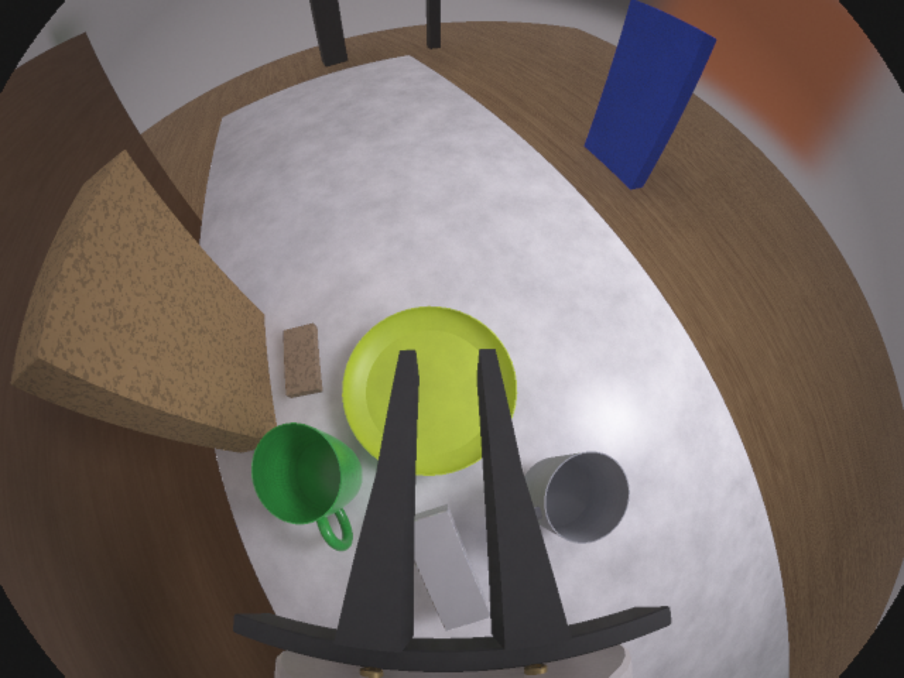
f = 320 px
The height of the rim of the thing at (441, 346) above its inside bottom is 1.7 centimetres.
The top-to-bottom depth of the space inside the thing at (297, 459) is 7.5 centimetres.
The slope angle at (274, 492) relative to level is 88 degrees.
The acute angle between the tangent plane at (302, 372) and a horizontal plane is 0 degrees.
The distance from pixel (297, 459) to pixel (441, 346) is 18.6 centimetres.
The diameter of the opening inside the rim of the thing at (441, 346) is 16.2 centimetres.
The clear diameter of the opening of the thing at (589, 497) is 6.9 centimetres.
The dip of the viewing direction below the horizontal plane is 67 degrees.
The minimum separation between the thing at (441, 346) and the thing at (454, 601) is 2.8 centimetres.
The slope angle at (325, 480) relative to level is 0 degrees.
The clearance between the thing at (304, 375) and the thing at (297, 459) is 4.8 centimetres.
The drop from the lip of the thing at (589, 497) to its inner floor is 7.3 centimetres.
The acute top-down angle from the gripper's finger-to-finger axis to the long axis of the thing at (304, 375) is 77 degrees.
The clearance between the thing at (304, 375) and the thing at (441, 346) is 3.0 centimetres.
